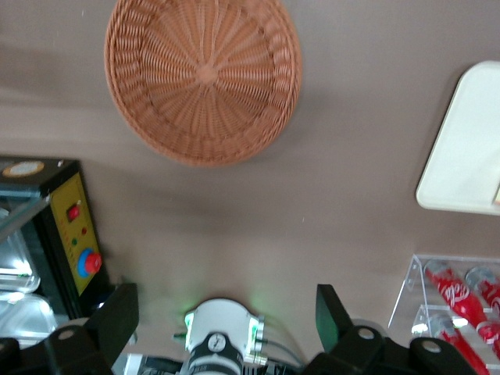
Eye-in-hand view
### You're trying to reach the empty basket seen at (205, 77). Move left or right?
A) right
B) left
B

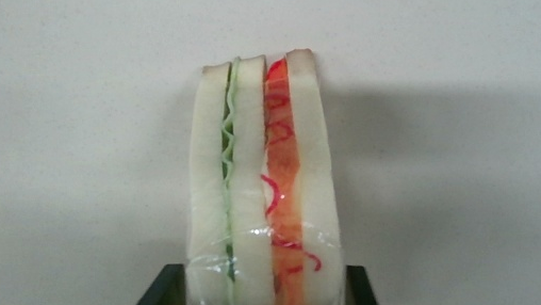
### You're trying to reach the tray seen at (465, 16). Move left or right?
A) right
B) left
A

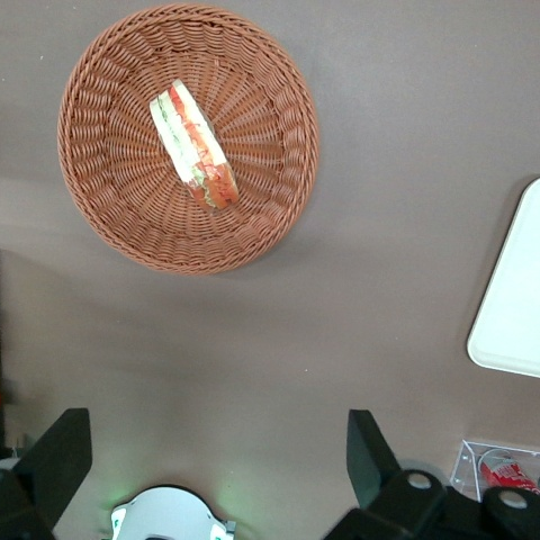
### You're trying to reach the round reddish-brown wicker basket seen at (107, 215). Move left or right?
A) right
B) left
B

